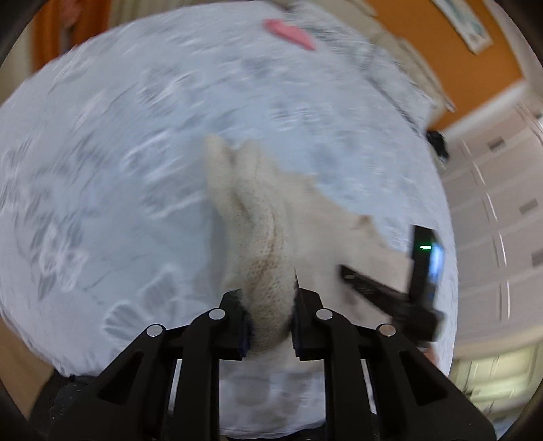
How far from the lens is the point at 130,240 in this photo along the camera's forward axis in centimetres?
19.0

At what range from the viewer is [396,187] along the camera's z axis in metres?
0.558

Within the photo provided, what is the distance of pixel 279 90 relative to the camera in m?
0.416

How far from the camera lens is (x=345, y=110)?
56.4cm

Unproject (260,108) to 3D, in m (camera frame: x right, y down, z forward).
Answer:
(-0.019, -0.216, 0.359)

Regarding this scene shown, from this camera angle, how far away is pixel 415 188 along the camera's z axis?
2.208 ft

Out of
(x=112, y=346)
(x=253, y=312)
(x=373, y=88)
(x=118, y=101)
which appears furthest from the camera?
(x=373, y=88)

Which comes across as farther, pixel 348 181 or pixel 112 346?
pixel 348 181

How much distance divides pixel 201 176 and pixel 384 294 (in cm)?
25.6

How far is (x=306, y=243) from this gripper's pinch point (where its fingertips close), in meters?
0.174

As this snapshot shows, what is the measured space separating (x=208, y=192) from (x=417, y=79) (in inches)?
76.51

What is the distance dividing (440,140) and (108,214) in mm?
2670

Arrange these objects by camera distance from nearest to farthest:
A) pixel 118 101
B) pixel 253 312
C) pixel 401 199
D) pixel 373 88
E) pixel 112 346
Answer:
pixel 253 312, pixel 112 346, pixel 118 101, pixel 401 199, pixel 373 88

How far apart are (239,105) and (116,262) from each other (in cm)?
31.5

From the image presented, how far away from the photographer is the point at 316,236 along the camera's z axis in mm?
310

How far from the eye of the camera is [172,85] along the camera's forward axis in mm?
275

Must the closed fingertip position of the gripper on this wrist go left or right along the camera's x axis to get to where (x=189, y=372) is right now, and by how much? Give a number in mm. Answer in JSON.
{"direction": "left", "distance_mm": 26}

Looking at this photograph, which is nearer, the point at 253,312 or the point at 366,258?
the point at 253,312

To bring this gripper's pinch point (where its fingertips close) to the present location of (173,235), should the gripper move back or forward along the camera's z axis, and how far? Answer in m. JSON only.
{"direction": "forward", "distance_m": 0.087}

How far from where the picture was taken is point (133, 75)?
0.786ft

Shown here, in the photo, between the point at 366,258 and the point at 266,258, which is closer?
the point at 266,258

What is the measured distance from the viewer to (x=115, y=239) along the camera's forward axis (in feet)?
0.593

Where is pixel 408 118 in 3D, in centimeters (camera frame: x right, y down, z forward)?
(97.5, -72.4, 111.0)

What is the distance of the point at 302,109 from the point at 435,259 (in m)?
0.412

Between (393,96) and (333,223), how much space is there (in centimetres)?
130.3

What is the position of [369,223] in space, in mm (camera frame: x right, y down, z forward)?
(198, 5, 389)

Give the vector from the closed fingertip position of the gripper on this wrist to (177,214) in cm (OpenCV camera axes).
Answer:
(-10.8, -4.2, 9.6)
